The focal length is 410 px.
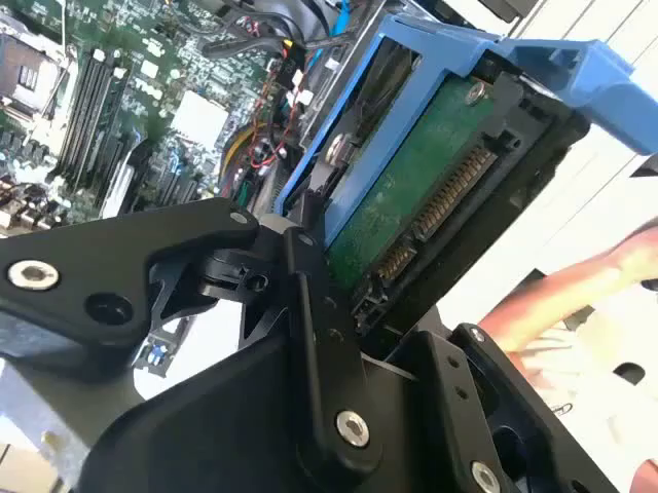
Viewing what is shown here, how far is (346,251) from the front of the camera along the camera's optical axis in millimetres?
126

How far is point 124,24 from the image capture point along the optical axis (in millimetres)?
369

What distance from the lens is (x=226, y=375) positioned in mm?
70

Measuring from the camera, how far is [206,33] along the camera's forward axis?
1.210 ft

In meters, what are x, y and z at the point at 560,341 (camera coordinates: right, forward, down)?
(0.424, 0.735, 0.176)

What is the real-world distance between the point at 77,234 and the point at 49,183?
451mm

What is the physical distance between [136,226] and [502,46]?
9.4 cm

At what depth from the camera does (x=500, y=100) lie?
0.092 meters

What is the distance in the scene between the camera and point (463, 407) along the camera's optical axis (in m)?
0.083

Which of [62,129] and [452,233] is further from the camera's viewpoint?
[62,129]

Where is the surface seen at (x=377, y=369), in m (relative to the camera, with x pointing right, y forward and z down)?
(0.011, 0.093, 0.029)

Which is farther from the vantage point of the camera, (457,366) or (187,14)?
(187,14)

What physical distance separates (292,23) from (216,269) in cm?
31.3

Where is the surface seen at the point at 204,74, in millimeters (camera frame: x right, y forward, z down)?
(-119, 390, -164)

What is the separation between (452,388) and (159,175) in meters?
0.425

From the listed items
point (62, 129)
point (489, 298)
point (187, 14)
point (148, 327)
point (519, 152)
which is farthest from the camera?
point (489, 298)

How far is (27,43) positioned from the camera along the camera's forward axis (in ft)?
1.217

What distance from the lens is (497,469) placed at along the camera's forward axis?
7.3 centimetres

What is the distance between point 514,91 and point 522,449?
3.24 inches

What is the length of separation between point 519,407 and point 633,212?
1.930 ft

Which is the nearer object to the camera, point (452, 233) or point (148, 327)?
point (148, 327)

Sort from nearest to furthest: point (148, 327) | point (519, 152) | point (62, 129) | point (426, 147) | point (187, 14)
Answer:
point (148, 327), point (519, 152), point (426, 147), point (187, 14), point (62, 129)

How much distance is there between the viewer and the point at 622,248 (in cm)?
58.0
